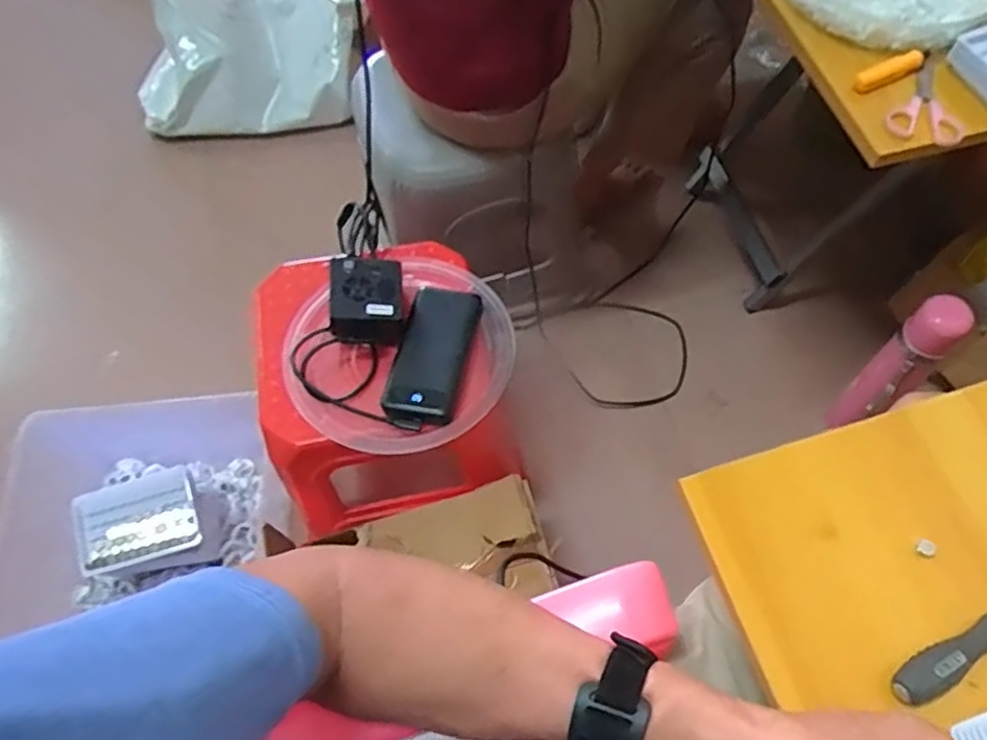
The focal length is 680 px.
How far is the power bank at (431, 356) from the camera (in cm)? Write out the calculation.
Opposite edges: (451, 289), (411, 426)
Real span ≈ 15.1 cm
Span in the image = √((451 - 411)² + (426 - 289)²) = 143 px
Distance = focal length × real span / span in the image = 680 × 15.1 / 143 = 71.8 cm
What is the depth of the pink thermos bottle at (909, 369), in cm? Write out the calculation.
Opposite edges: (955, 295), (834, 428)
Real span ≈ 23.1 cm
Span in the image = √((955 - 834)² + (428 - 295)²) = 180 px
Distance = focal length × real span / span in the image = 680 × 23.1 / 180 = 87.3 cm
